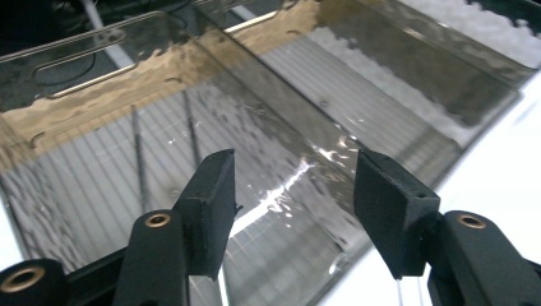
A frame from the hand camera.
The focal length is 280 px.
pixel (72, 17) observed depth: 1398 mm
estimated 3D distance, pixel (414, 156) to pixel (72, 17): 1754 mm
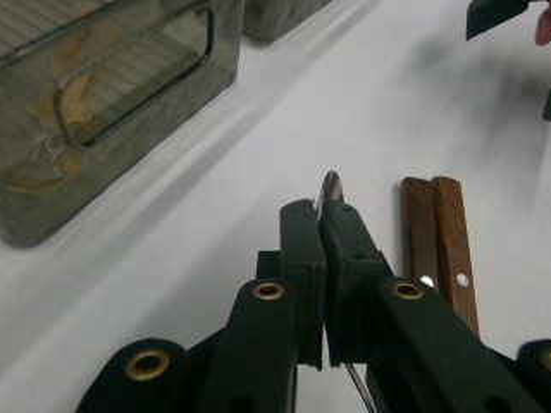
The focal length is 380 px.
pixel (434, 52) observed depth: 290 mm
estimated 3D distance, pixel (190, 257) to pixel (312, 133): 102 mm
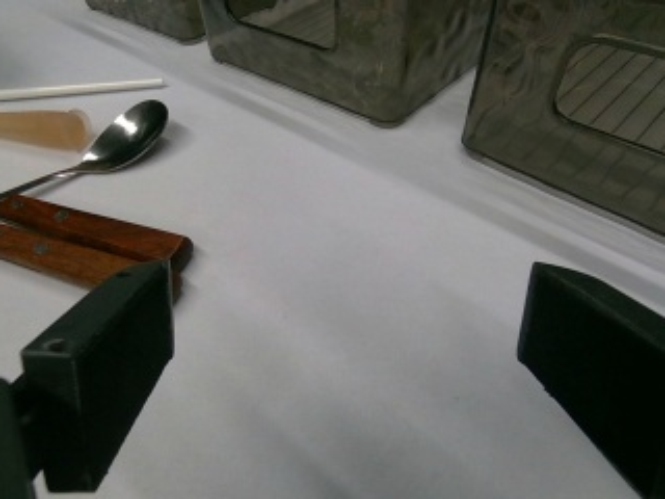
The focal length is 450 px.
pixel (568, 263) observed depth: 168 mm
estimated 3D distance, pixel (441, 44) to pixel (614, 256): 127 mm
